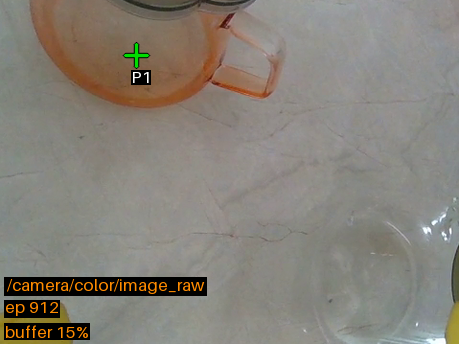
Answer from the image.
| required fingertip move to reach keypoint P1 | Left 69 mm; up 42 mm; forward 159 mm. |
